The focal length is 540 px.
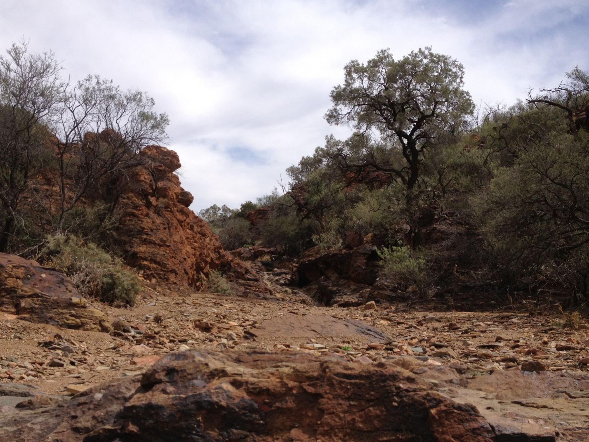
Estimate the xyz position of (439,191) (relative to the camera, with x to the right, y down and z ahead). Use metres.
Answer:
(5.10, -1.04, 19.12)

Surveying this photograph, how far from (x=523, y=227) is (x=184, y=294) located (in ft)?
24.6

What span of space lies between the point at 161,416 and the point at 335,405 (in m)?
0.82

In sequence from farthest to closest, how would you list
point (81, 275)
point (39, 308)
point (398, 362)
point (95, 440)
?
point (81, 275) > point (39, 308) > point (398, 362) > point (95, 440)

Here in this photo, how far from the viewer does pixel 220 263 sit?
1571 centimetres

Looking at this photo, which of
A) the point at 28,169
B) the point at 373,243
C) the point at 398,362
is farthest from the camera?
the point at 373,243

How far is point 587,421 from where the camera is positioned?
280 centimetres

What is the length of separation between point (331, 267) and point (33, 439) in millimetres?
15014

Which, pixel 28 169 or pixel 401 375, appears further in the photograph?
pixel 28 169

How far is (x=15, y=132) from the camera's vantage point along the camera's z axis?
1136 cm

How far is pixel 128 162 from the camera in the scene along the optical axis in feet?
44.4

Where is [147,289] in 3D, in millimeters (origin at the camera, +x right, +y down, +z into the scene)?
(-3189, 1485, 11582)

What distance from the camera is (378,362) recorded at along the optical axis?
2.99 m

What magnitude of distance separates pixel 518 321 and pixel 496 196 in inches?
166

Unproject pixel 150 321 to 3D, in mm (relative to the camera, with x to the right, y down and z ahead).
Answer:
(-2256, 1573, 8388)

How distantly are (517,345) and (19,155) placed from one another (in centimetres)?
1039

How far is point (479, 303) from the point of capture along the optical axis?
12161mm

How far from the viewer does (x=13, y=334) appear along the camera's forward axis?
6.35 metres

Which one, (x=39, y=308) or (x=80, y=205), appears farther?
(x=80, y=205)

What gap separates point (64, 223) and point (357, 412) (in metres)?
11.4

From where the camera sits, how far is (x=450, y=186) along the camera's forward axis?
19488mm

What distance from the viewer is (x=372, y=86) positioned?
66.0ft

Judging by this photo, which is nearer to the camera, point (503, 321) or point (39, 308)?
point (39, 308)
